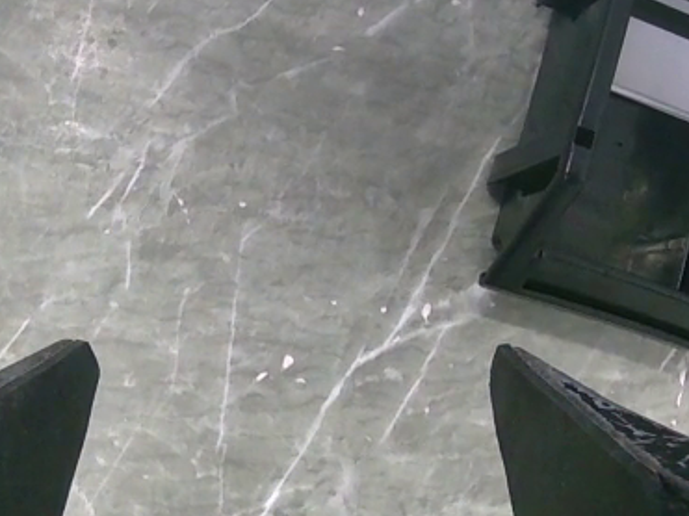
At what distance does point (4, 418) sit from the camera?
0.348 feet

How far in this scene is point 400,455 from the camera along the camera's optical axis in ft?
1.073

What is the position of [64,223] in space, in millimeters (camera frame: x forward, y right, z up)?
(303, -119, 14)

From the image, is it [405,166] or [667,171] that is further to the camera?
[667,171]

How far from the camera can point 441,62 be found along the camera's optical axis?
34.3 centimetres

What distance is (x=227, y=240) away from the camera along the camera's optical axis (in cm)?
31.7

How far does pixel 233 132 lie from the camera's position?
32.0 cm

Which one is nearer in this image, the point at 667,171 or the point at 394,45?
the point at 394,45

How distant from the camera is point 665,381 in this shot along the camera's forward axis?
35.7cm

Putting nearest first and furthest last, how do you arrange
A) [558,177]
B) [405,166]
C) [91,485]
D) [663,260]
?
1. [558,177]
2. [91,485]
3. [405,166]
4. [663,260]

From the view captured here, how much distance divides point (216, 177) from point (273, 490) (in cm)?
13.9

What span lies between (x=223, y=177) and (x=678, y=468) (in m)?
0.259

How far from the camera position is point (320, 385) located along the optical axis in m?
0.321

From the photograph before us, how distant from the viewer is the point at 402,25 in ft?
1.115

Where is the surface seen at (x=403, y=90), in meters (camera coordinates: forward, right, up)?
(0.338, 0.027, 0.077)

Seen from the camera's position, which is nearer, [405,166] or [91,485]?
[91,485]

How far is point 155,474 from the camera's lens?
11.98 inches

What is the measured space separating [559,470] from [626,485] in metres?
0.023

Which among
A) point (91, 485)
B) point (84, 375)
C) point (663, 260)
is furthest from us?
point (663, 260)

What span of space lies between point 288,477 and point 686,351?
0.667 feet

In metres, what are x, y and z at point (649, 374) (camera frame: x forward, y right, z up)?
(0.355, 0.147, -0.056)

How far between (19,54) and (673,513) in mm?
308

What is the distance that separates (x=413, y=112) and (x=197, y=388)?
15.8 centimetres
